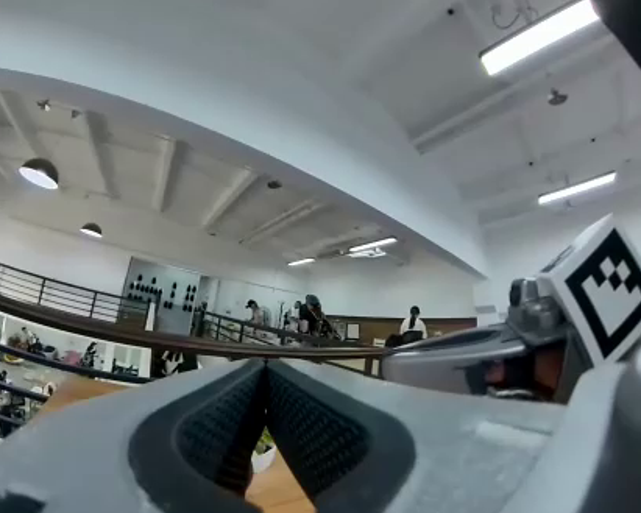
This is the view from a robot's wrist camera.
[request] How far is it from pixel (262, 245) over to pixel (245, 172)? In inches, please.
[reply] about 138.3 in
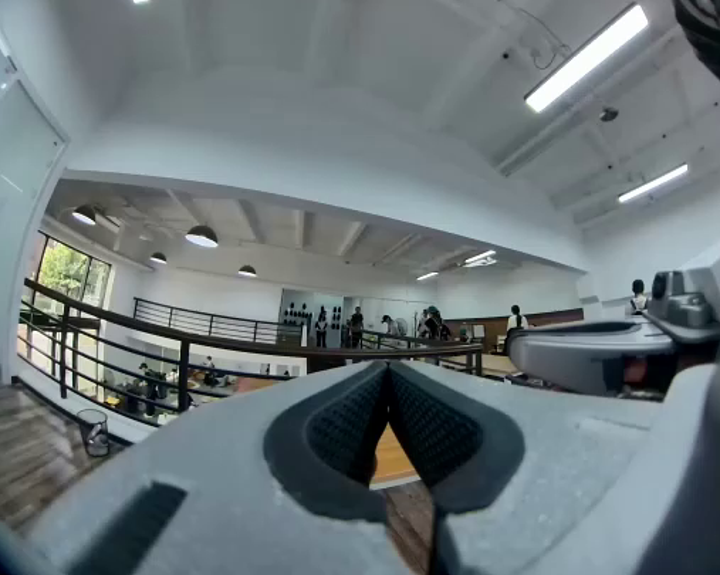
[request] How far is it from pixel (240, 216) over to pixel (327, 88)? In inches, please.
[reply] about 159.6 in
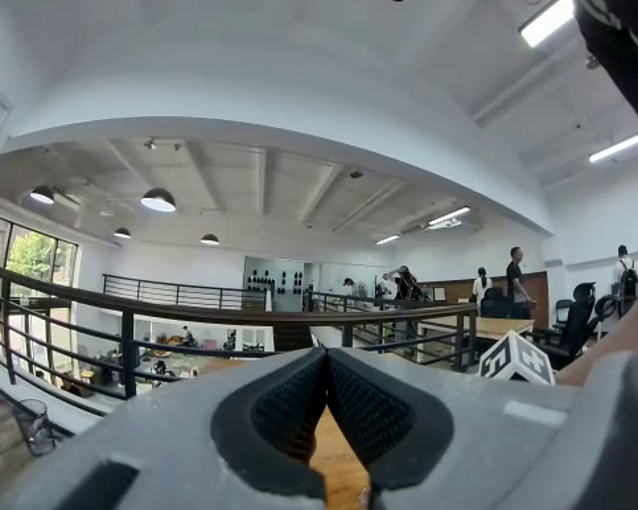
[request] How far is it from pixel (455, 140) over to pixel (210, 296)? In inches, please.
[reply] about 295.0 in
